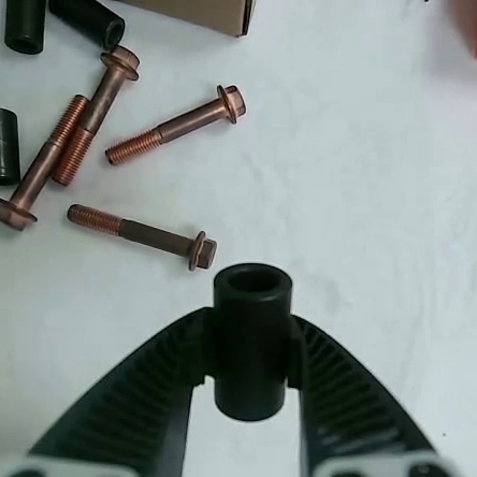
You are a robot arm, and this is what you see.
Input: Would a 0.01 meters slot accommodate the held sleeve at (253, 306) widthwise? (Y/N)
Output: N
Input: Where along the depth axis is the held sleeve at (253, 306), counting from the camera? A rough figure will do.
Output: roughly 12 centimeters
